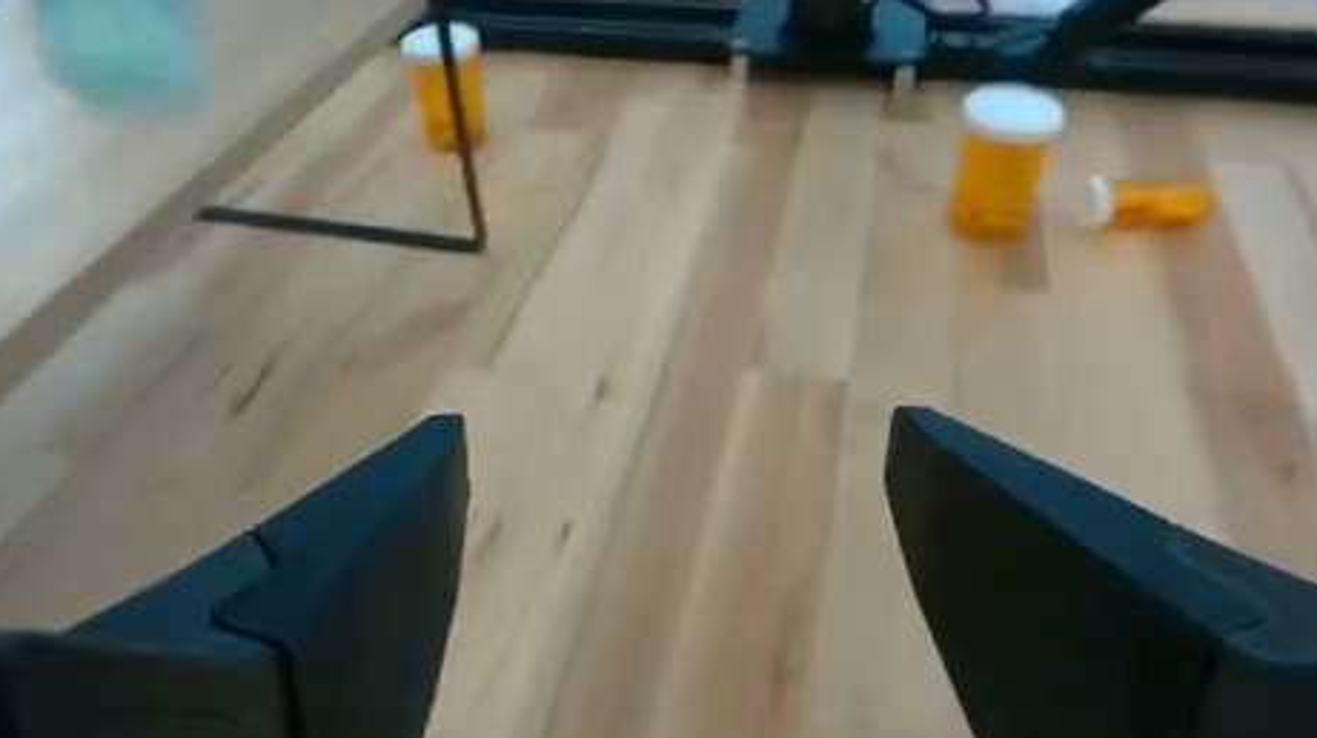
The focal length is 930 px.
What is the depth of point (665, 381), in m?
0.41
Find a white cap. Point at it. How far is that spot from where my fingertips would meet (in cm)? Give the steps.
Where the fingertips would meet: at (677, 454), depth ≈ 11.0 cm
White cap: at (1012, 112), depth ≈ 44.3 cm
Ahead = object depth - fingertip depth = 44.3 - 11.0 = 33.3 cm
Right of the fingertips ≈ 19.2 cm
Down from the fingertips ≈ -10.5 cm
Distance = sqrt(ahead^2 + right^2 + down^2) = sqrt(33.3^2 + 19.2^2 + (-10.5)^2) = 39.8 cm
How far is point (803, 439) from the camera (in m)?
0.37
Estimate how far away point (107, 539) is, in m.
0.35
